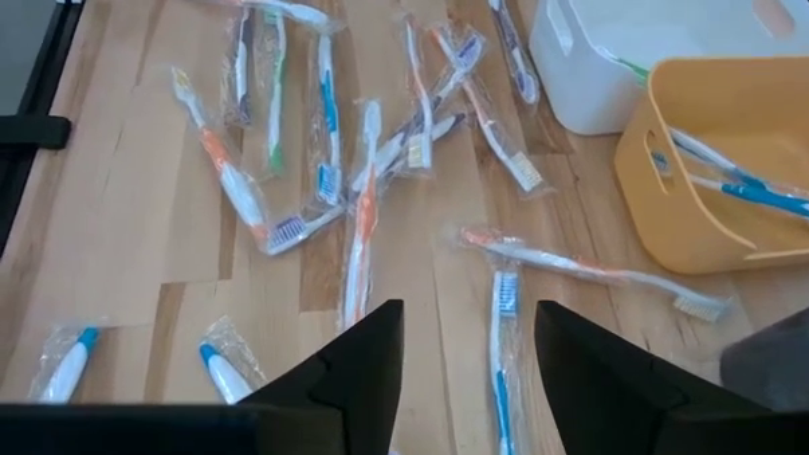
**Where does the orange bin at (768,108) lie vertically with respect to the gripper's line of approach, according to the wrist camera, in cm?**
Up: 3.6 cm

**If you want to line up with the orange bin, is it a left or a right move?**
Right

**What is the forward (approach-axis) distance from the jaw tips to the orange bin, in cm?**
26.6 cm

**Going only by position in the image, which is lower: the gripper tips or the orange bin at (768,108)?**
The gripper tips

